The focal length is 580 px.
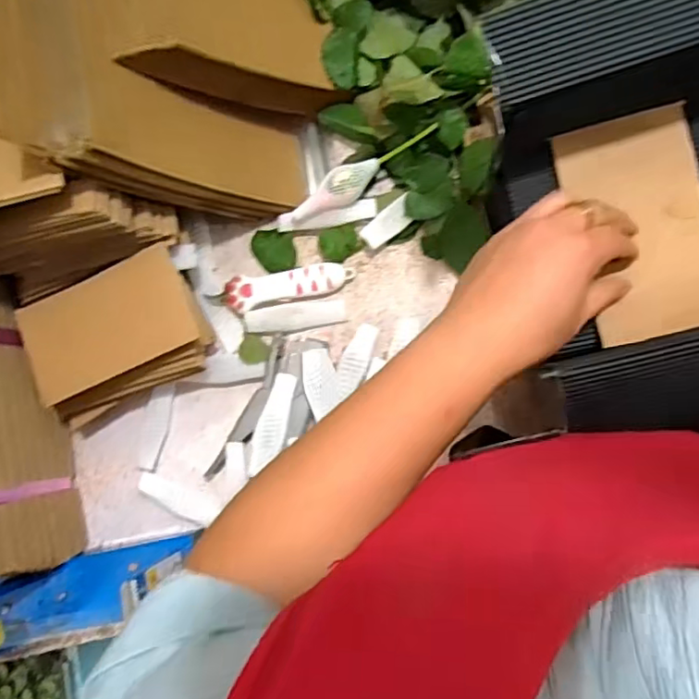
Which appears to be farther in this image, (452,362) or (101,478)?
(101,478)

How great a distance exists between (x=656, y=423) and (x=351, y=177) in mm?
296

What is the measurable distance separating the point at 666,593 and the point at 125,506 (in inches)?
20.26

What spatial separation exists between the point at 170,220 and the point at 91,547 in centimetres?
31.6

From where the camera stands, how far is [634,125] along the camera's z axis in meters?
0.365

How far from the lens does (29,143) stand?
0.354 meters

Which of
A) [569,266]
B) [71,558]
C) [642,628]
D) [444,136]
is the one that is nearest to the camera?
[642,628]

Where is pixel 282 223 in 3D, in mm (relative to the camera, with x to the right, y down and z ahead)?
(-60, -113, 523)

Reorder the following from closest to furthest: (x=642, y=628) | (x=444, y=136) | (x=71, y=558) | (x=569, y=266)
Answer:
(x=642, y=628) → (x=569, y=266) → (x=444, y=136) → (x=71, y=558)

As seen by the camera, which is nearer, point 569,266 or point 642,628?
point 642,628

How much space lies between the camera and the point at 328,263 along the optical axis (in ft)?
1.708

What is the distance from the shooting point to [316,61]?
49.3cm

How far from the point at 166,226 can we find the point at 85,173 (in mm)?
88

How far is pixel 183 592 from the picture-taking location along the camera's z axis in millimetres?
265

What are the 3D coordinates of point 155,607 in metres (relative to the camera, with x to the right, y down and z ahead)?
(-0.088, 0.118, 0.267)

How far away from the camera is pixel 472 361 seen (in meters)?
0.301

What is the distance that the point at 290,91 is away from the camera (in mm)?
496

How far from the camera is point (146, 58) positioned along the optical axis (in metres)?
0.413

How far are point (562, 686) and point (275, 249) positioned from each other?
0.453 m

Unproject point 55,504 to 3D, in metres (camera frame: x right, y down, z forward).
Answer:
(-0.264, 0.139, 0.525)

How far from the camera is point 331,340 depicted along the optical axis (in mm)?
525

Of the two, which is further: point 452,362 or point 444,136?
point 444,136

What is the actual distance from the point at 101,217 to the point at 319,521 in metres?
0.270
